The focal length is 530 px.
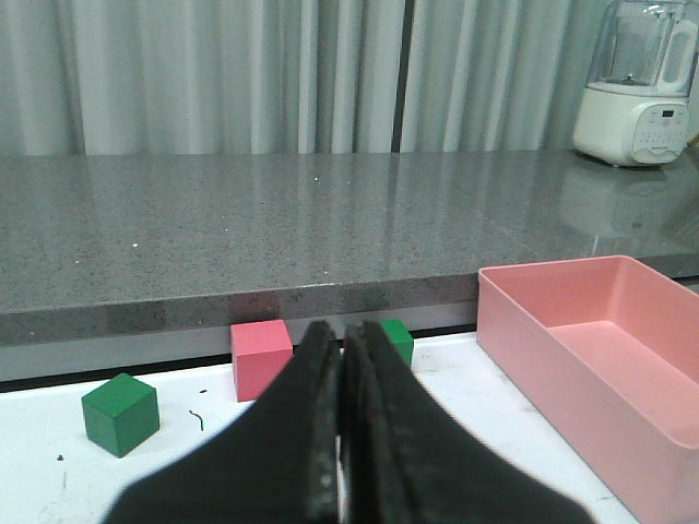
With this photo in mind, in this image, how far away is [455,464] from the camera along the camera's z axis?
67mm

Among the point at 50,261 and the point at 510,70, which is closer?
the point at 50,261

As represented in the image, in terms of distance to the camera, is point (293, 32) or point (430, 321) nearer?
point (430, 321)

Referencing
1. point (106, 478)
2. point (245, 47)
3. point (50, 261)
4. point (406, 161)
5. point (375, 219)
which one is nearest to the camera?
point (106, 478)

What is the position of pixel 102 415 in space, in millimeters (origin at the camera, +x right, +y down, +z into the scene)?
(-225, 161, 489)

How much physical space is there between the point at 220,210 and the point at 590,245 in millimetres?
571

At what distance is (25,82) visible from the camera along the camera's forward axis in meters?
1.02

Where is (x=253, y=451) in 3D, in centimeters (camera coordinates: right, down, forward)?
(-1.2, 2.7, 6.8)

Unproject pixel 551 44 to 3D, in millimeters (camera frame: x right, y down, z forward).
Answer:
(476, -460, 1281)

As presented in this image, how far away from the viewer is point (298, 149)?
1.23 metres

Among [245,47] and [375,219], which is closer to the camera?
[375,219]

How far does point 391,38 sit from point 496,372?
80.3cm

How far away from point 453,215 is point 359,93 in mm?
481

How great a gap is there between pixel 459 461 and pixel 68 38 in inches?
46.75

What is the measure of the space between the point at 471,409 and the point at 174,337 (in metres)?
0.34

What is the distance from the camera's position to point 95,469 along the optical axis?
488 millimetres

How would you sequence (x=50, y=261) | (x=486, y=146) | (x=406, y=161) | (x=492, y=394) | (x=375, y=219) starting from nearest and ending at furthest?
(x=492, y=394), (x=50, y=261), (x=375, y=219), (x=406, y=161), (x=486, y=146)

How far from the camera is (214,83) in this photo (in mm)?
1131

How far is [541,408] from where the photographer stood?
575 millimetres

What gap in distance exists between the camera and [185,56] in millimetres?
1070

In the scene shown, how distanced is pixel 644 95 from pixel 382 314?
0.86 metres

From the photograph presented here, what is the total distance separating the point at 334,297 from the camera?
64.6 cm

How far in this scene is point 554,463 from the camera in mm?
514
